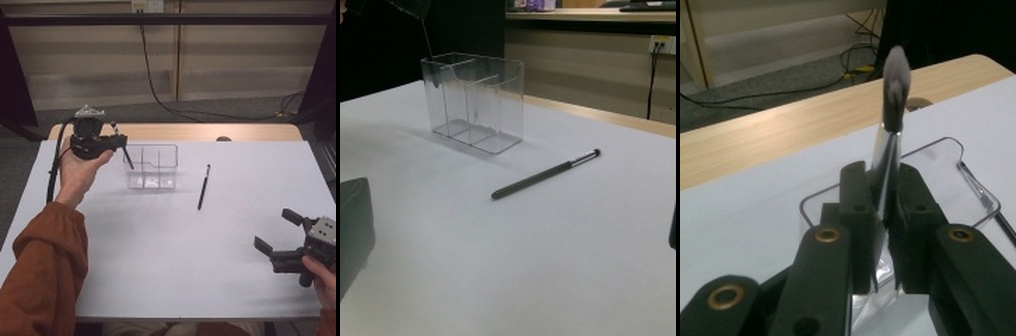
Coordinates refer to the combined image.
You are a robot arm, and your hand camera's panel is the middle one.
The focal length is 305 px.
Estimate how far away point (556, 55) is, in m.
1.562
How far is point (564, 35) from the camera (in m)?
1.492
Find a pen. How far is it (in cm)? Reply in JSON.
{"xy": [545, 174], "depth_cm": 31.8}
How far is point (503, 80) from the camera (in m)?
0.377
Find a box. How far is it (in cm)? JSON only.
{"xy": [473, 101], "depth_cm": 35.1}
